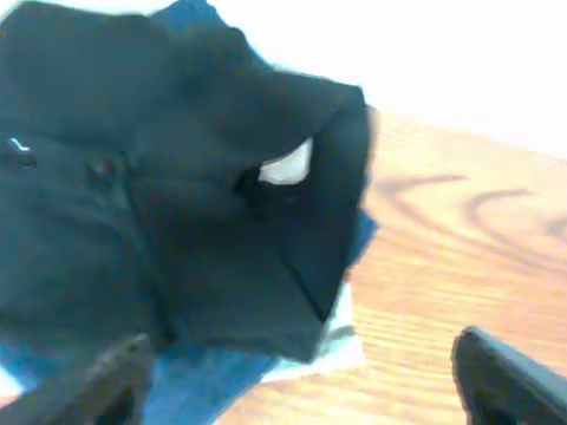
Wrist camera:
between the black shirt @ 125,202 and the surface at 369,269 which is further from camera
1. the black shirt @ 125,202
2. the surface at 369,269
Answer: 2.
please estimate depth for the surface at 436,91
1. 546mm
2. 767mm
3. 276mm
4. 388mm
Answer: 4.
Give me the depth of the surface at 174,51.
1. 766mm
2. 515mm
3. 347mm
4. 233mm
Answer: 4.
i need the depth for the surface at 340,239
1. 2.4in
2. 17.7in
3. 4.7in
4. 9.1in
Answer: 4.
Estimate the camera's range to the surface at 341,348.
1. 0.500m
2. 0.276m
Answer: 2.
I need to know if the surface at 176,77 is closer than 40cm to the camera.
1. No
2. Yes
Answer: 2.
